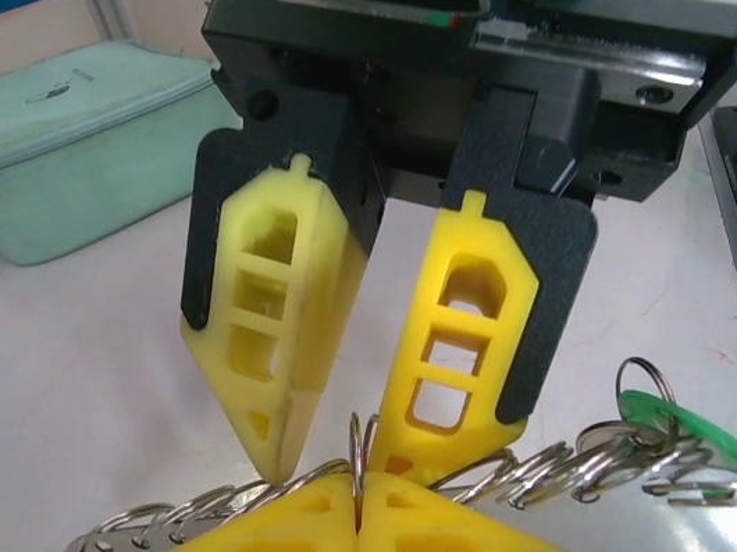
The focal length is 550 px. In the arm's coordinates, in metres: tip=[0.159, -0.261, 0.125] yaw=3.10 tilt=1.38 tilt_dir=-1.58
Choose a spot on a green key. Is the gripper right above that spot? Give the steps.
Green key: pixel (638, 406)
Spot straight below the gripper: below the picture
Offset right in the picture ≈ 0.052 m
Offset up in the picture ≈ 0.016 m
Picture right, in the arm's axes = (cos(yaw), sin(yaw)) = (cos(3.10), sin(3.10)) = (-0.999, 0.042)
Picture up, in the arm's axes = (-sin(yaw), cos(yaw)) = (-0.042, -0.999)
Move = offset right × picture right + offset up × picture up = 0.052 × (-0.999, 0.042) + 0.016 × (-0.042, -0.999) = (-0.053, -0.014) m
Target = tip + move = (0.159, -0.261) + (-0.053, -0.014) = (0.106, -0.275) m
Distance to move = √((-0.053)² + (-0.014)²) = 0.055 m
Lined up (within 0.02 m)? 0.055 ≥ 0.02, so no
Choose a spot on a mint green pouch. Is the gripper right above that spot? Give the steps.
Mint green pouch: pixel (61, 149)
Spot straight below the gripper: below the picture
Offset right in the picture ≈ -0.214 m
Offset up in the picture ≈ 0.316 m
Picture right, in the arm's axes = (cos(yaw), sin(yaw)) = (cos(3.10), sin(3.10)) = (-0.999, 0.042)
Picture up, in the arm's axes = (-sin(yaw), cos(yaw)) = (-0.042, -0.999)
Move = offset right × picture right + offset up × picture up = -0.214 × (-0.999, 0.042) + 0.316 × (-0.042, -0.999) = (0.201, -0.325) m
Target = tip + move = (0.159, -0.261) + (0.201, -0.325) = (0.360, -0.586) m
Distance to move = √(0.201² + (-0.325)²) = 0.382 m
Lined up (within 0.02 m)? 0.382 ≥ 0.02, so no
